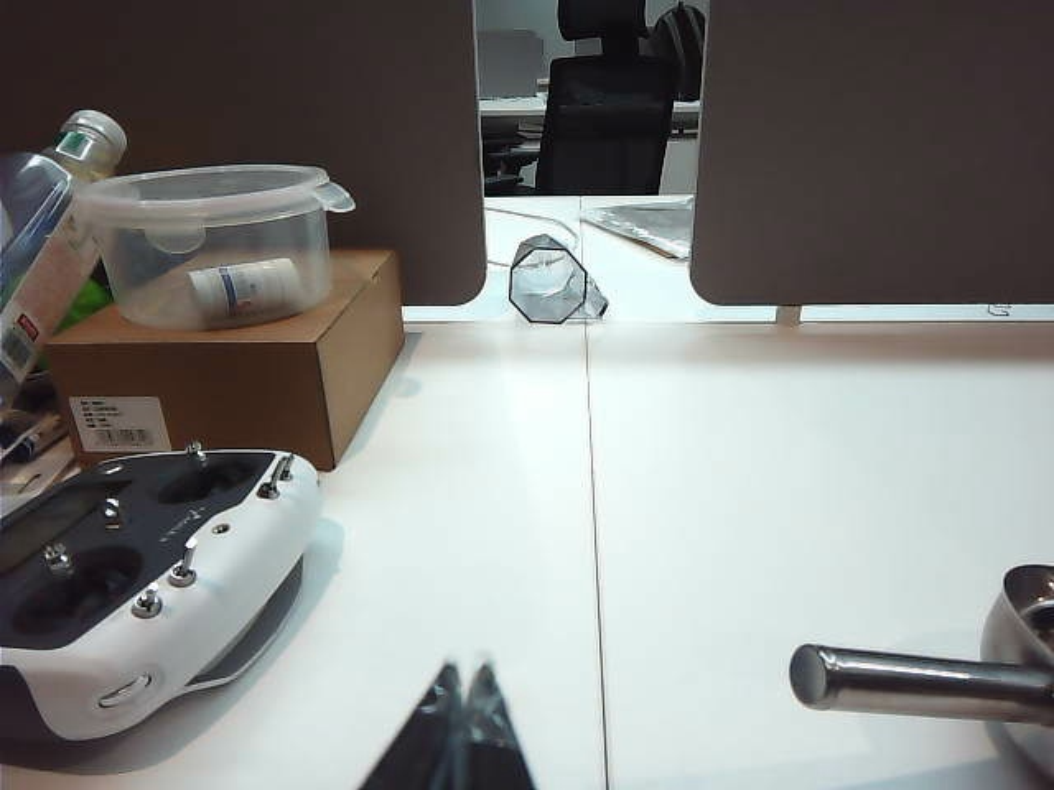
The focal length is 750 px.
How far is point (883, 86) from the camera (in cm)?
63.1
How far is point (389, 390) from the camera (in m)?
0.619
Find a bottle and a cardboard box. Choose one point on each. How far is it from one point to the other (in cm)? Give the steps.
Bottle: pixel (41, 216), depth ≈ 44.9 cm
Cardboard box: pixel (233, 353), depth ≈ 46.8 cm
Offset across the image ≈ 13.4 cm
Depth offset = 46.8 - 44.9 = 1.9 cm
Total distance = sqrt(offset across the image^2 + depth offset^2) = sqrt(13.4^2 + 1.9^2) = 13.5 cm
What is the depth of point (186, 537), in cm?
33.7
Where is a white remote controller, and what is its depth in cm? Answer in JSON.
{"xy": [140, 568], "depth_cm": 32.0}
